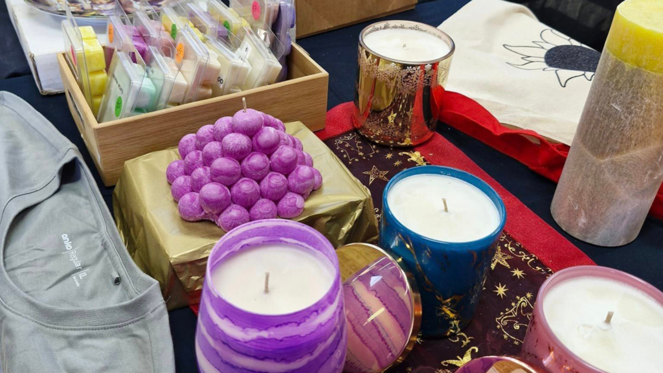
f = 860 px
Check the length of the gold wrapped gift box located at (196, 239). (in cm) Round it. Use a full sentence. Answer: Measured along its longest side, the gold wrapped gift box located at (196, 239) is about 21 centimetres.
Tell me if the blue marbled candle jar is wider than 20 centimetres. True or false? Answer: false
I'm curious how wide the gold mercury glass candle holder is. (in cm) Round it. Use a full sentence. Answer: The width of the gold mercury glass candle holder is 7 centimetres.
